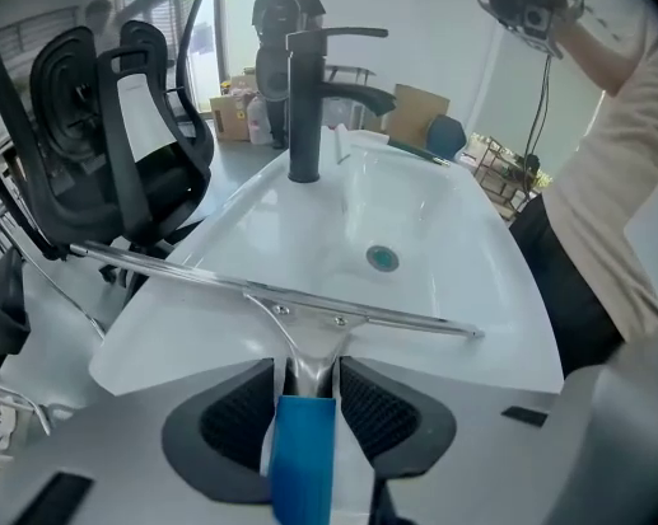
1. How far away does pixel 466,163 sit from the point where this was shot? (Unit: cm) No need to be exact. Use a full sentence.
Pixel 466,163 lies at roughly 187 cm from the camera.
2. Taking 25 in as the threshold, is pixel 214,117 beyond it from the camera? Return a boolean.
True
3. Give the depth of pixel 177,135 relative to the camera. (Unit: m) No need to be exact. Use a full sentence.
From the viewpoint of this photo, pixel 177,135 is 0.29 m away.
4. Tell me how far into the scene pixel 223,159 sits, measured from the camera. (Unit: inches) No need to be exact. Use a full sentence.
The distance from the camera to pixel 223,159 is 62 in.
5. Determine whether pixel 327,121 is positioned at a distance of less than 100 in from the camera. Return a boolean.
True
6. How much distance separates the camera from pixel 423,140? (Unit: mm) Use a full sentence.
Seen from the camera, pixel 423,140 lies at a depth of 1891 mm.
